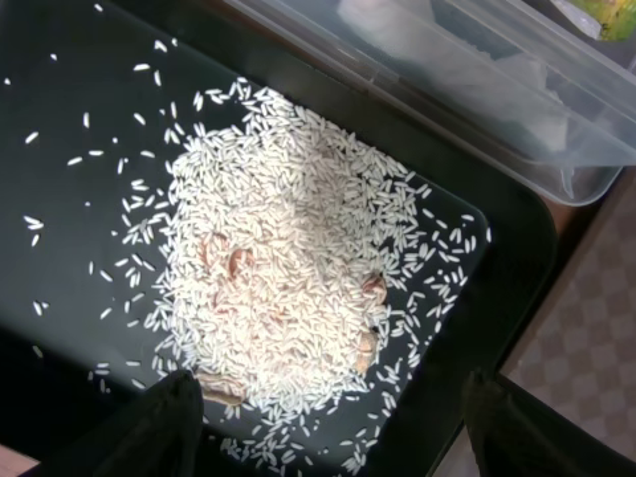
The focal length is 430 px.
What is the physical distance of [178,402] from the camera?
9.0cm

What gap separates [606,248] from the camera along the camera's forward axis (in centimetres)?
20.7

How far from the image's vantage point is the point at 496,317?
0.667ft

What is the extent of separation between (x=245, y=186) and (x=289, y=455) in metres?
0.13

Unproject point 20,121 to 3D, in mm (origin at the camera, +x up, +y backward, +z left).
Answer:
(53, -195, 134)

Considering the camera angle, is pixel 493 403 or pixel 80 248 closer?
pixel 493 403

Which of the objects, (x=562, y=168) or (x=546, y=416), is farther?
(x=562, y=168)

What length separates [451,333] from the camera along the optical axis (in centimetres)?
20.9

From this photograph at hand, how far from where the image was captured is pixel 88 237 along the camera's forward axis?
0.20 m

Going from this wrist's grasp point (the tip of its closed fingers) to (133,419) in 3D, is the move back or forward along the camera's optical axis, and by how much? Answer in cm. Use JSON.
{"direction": "back", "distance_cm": 2.1}

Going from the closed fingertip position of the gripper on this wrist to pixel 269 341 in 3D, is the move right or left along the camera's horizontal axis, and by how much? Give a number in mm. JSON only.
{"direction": "left", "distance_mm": 24}

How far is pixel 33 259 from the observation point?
0.20 meters

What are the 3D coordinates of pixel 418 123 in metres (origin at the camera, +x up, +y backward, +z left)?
(0.052, -0.196, -0.046)

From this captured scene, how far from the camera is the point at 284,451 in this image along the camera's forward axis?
0.21 m

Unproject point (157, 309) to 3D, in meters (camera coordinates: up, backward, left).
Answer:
(-0.033, -0.204, 0.076)

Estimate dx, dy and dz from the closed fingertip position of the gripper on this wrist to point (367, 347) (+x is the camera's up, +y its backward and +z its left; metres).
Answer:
(-0.018, -0.110, -0.022)

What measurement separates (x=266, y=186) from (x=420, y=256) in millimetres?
80

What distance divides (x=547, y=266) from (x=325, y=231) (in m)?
0.10

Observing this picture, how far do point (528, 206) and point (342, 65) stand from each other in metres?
0.10

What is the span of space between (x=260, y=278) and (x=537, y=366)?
5.69 inches

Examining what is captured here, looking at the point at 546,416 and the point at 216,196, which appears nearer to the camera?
the point at 546,416

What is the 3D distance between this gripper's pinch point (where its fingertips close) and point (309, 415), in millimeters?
129

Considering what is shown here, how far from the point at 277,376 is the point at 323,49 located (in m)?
0.15

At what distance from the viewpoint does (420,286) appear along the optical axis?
207mm

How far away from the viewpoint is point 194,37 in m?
0.19
